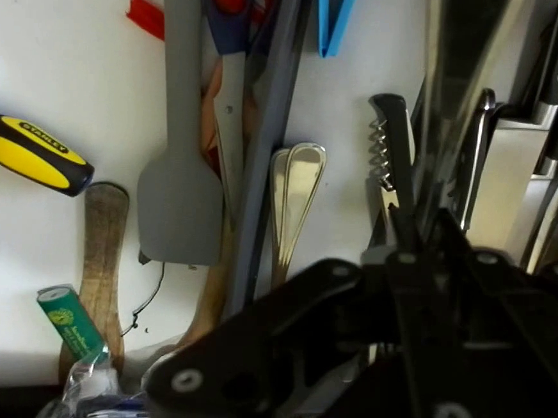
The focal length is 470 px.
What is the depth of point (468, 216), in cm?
33.3
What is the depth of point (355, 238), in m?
0.359
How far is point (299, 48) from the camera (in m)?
0.261
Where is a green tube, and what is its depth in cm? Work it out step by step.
Position in the image: (57, 298)
Edges: (49, 287), (93, 353)
Size in pixels = √((93 - 49)² + (353 - 287)²) = 79 px
Physical size ≈ 6.1 cm
Depth = focal length × physical size / size in pixels = 470 × 6.1 / 79 = 36.3 cm
